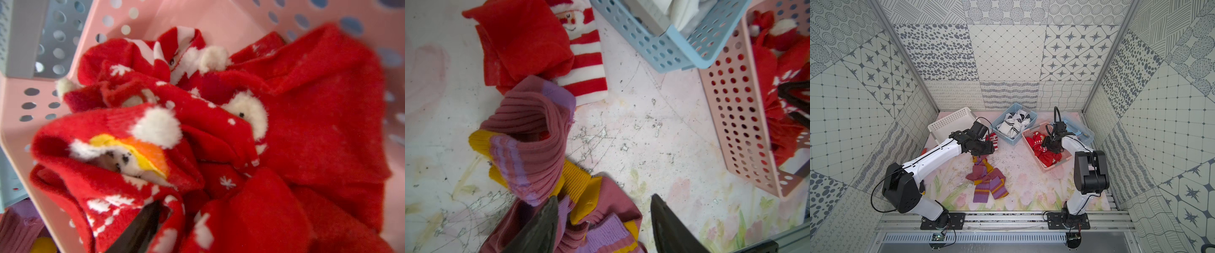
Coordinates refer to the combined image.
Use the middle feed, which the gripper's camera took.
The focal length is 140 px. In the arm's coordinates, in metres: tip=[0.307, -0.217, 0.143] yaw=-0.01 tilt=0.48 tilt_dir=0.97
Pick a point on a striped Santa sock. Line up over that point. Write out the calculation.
Striped Santa sock: at (587, 65)
Where the gripper would land: (581, 152)
Offset right in the image ~ 0.004 m
Offset up in the image ~ 0.111 m
Image right, in the arm's axes = (cos(yaw), sin(yaw)) = (cos(-0.01), sin(-0.01)) = (1.000, -0.010)
Image up, in the arm's axes = (-sin(yaw), cos(yaw)) = (0.010, 1.000)
Move = offset right * image right + offset up * image up = 0.004 * (1.000, -0.010) + 0.111 * (0.010, 1.000) = (0.005, 0.111) m
New position = tip + move = (0.307, -0.217) + (0.005, 0.111) = (0.312, -0.106) m
Distance to move = sqrt(0.005**2 + 0.111**2) = 0.111 m
Lined up already (within 0.02 m)? 0.111 >= 0.02, so no
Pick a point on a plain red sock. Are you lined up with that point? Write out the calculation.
Plain red sock: at (527, 44)
Where the gripper would land: (581, 152)
Offset right in the image ~ -0.061 m
Offset up in the image ~ 0.127 m
Image right, in the arm's axes = (cos(yaw), sin(yaw)) = (cos(-0.01), sin(-0.01)) = (1.000, -0.010)
Image up, in the arm's axes = (-sin(yaw), cos(yaw)) = (0.010, 1.000)
Move = offset right * image right + offset up * image up = -0.061 * (1.000, -0.010) + 0.127 * (0.010, 1.000) = (-0.060, 0.128) m
New position = tip + move = (0.307, -0.217) + (-0.060, 0.128) = (0.247, -0.089) m
Distance to move = sqrt((-0.060)**2 + 0.128**2) = 0.141 m
Lined up (within 0.02 m)? 0.141 >= 0.02, so no
